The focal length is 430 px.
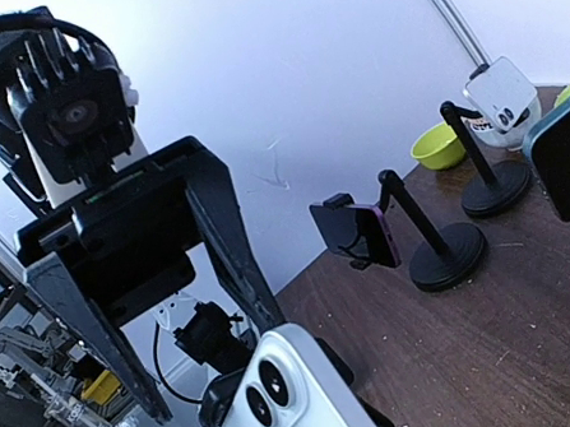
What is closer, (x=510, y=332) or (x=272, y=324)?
(x=272, y=324)

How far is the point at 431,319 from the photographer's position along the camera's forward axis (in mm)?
477

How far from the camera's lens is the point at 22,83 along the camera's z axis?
10.9 centimetres

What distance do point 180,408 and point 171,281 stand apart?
0.624m

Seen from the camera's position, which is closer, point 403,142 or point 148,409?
point 148,409

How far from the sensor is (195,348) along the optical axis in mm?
618

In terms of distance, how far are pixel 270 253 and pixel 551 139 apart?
0.728m

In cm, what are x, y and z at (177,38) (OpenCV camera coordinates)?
(-20.1, -32.8, 75.2)

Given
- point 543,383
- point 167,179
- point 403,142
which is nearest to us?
point 167,179

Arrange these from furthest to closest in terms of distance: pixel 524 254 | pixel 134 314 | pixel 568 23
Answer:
pixel 568 23 > pixel 524 254 > pixel 134 314

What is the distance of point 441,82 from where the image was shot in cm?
86.6

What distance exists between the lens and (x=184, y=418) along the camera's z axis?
0.690 m

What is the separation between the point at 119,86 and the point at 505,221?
1.678 feet

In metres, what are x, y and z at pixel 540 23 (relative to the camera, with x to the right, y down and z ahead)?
(0.444, -0.347, 0.626)

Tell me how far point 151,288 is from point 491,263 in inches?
16.19

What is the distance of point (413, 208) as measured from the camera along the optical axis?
1.657ft

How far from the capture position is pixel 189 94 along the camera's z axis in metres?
0.779

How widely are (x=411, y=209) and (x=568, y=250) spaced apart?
0.630ft

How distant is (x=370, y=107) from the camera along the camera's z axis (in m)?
0.848

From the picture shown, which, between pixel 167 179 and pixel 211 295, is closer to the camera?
pixel 167 179

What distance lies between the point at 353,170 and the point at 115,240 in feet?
2.397

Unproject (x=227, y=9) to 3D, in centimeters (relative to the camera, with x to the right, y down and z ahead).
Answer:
(-11.1, -38.7, 75.7)

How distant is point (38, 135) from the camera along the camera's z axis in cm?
12.2
